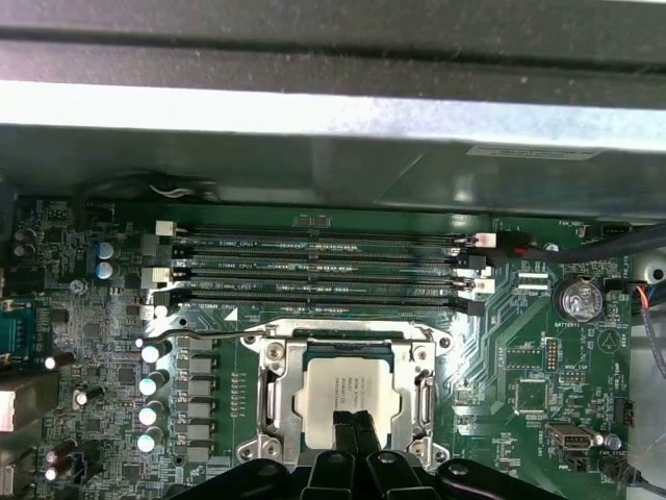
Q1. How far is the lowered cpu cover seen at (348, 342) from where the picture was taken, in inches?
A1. About 7.7 in.

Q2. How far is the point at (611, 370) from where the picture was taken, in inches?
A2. About 8.1 in.

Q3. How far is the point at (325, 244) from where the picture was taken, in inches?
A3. About 7.8 in.

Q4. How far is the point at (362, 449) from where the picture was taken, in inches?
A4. About 5.0 in.

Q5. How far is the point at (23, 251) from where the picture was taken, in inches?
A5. About 7.5 in.

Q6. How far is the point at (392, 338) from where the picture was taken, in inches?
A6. About 7.7 in.

